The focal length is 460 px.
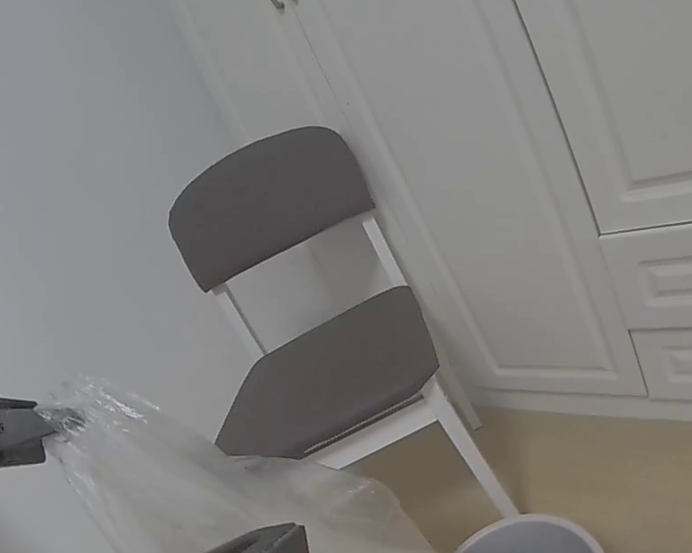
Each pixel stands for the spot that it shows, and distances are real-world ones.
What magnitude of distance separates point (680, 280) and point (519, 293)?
308 mm

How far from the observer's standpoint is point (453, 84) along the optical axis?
2.203ft

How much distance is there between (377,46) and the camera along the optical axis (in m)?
0.731

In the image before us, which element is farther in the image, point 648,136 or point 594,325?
point 594,325

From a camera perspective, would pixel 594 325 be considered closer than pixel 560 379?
Yes

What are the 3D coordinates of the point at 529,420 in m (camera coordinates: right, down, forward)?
(0.413, 0.340, 0.987)

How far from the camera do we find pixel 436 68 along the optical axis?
0.677 m

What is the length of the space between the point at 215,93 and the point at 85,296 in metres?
0.559

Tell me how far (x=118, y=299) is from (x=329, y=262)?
52.8 cm

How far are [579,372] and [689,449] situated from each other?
0.266 metres

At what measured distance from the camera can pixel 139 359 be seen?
116.7cm

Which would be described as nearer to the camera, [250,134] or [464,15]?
[464,15]

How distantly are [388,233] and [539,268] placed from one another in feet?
1.102

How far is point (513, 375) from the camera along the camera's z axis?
0.960 m

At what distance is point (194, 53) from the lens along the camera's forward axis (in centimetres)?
109.5

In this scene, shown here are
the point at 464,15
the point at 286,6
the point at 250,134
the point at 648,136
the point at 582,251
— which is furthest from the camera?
the point at 250,134

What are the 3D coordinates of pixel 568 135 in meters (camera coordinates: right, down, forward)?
(0.300, -0.205, 0.582)

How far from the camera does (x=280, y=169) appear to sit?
0.889 meters

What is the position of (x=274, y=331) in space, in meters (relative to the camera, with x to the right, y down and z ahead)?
(-0.216, 0.161, 1.428)

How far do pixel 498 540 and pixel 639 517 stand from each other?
30.7cm

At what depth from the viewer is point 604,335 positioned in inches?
28.48

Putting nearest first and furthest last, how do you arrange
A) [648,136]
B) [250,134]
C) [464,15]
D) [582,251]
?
[648,136] → [464,15] → [582,251] → [250,134]

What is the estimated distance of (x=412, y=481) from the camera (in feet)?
3.400
